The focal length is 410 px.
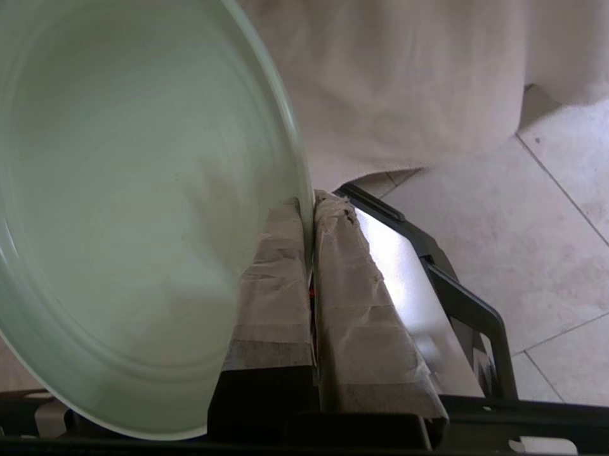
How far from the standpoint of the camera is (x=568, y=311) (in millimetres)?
655

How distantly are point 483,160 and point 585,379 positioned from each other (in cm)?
37.9

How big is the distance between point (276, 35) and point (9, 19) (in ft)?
0.51

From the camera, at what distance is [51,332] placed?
0.20m

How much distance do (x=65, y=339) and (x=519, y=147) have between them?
0.66m

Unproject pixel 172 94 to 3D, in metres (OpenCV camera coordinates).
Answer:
(-0.054, -0.055, 0.165)

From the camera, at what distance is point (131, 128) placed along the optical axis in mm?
178

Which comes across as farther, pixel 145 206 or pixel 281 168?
pixel 145 206

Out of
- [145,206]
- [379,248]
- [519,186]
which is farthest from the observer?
[519,186]

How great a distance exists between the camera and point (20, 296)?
199 millimetres

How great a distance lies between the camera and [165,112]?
0.17 metres

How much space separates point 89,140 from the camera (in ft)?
0.61

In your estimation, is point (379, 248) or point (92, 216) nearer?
point (92, 216)

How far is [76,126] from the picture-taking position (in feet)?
0.60

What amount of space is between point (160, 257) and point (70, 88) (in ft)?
0.28

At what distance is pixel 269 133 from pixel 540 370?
2.363 ft

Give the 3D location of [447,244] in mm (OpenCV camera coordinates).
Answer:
(239, 28, 704)

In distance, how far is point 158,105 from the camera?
0.17m

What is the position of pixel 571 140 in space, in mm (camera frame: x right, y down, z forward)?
(389, -127, 619)

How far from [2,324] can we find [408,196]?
2.067 ft

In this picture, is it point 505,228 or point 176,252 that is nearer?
point 176,252

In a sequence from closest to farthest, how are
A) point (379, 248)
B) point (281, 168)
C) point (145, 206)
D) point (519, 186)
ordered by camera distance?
point (281, 168)
point (145, 206)
point (379, 248)
point (519, 186)

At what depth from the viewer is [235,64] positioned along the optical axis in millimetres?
146
